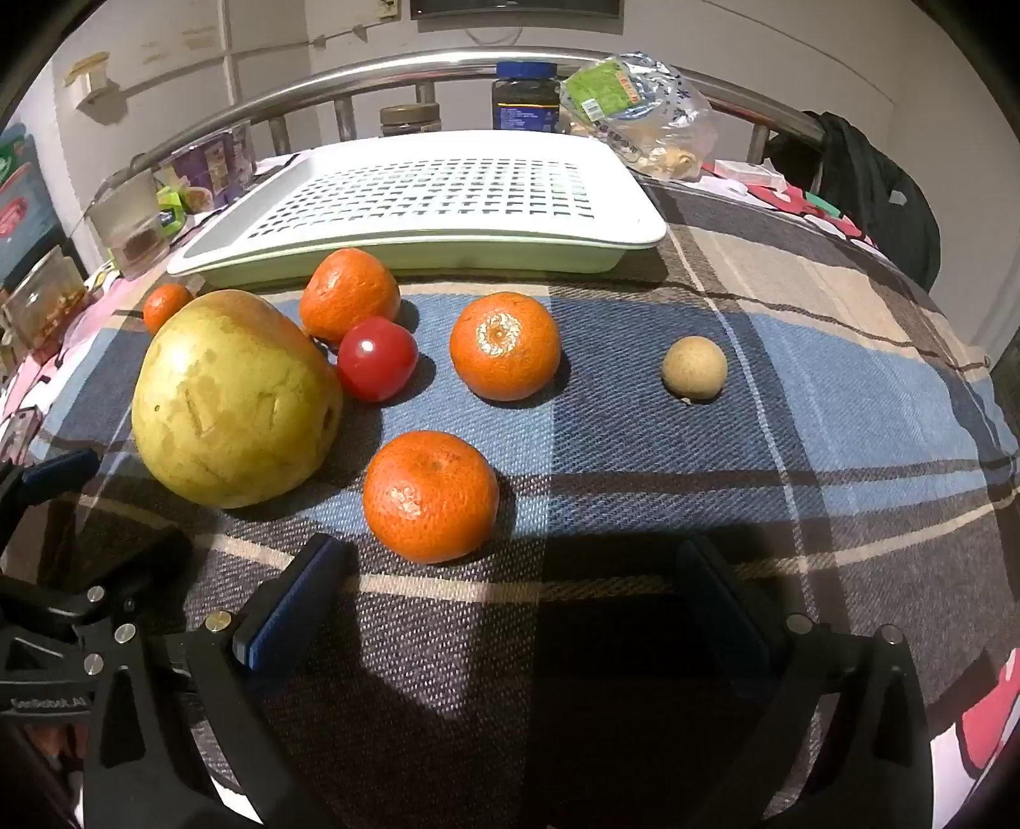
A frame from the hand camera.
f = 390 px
Query: Which sits in front relative to the camera, the mandarin near 430,493 or the small tan fruit near 692,364?
Result: The mandarin.
Query: How broad is the mandarin near 430,493? (in centimetres)
Result: 3.5cm.
Query: For the log: distance between the white slotted tray near 476,199 and the mandarin near 430,493? (in centimetres)
Result: 23.3cm.
Query: Compare the depth of the white slotted tray and the plaid blanket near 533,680; which is closer to the camera?
Result: The plaid blanket.
Query: Let me check the distance from the plaid blanket near 533,680 to the small tan fruit near 692,364. (in centimetres)
Result: 12.0cm.
